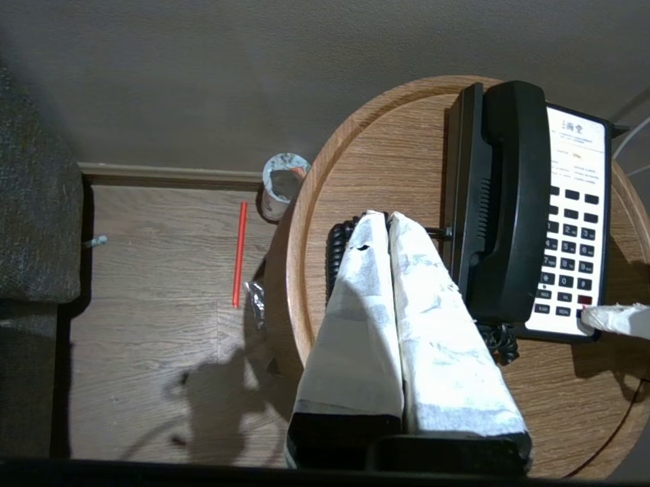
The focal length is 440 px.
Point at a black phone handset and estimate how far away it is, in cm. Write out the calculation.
Location: (499, 157)
Edge pixels: (490, 324), (502, 83)
Size in pixels = sqrt((502 - 490)^2 + (324 - 83)^2) = 241 px
Real size ≈ 20.4 cm
Depth = focal length * real size / size in pixels = 440 * 20.4 / 241 = 37.2 cm
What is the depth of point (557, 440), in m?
0.400
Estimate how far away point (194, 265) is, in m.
0.938
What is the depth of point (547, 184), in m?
0.344
